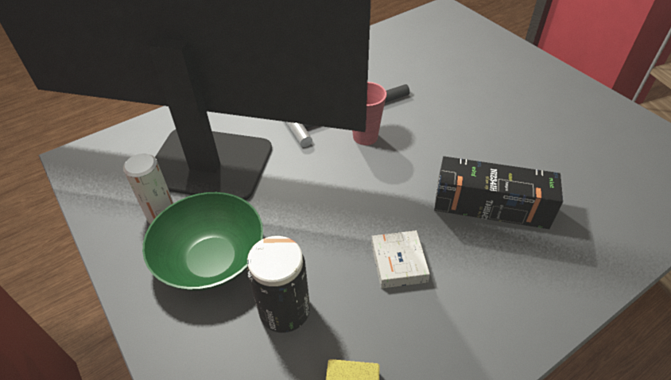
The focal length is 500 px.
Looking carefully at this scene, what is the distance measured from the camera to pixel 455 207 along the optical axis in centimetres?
88.2

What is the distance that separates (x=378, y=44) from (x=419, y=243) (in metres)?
0.634

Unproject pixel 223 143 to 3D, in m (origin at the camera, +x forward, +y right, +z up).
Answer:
(1.013, -0.228, 0.094)

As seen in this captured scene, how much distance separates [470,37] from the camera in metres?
1.278

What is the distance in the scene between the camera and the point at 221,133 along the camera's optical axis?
103.2 cm

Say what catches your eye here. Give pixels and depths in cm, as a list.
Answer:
- can [148, 184]: 80.6 cm
- box [498, 192]: 83.0 cm
- bowl [202, 241]: 85.8 cm
- monitor [203, 69]: 80.9 cm

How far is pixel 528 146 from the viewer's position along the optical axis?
39.66 inches

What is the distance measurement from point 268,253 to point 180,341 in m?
0.210

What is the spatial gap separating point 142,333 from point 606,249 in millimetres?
758

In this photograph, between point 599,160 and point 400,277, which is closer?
point 400,277

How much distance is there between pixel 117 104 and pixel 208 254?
5.769 ft

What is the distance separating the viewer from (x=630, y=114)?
106.8cm

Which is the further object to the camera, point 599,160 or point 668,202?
point 599,160

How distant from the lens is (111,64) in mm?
844

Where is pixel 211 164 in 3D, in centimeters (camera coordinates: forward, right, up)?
(94.0, -23.2, 4.9)

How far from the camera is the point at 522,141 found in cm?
101.8

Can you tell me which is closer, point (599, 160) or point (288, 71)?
point (288, 71)

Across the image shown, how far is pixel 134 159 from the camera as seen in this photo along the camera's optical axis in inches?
31.83
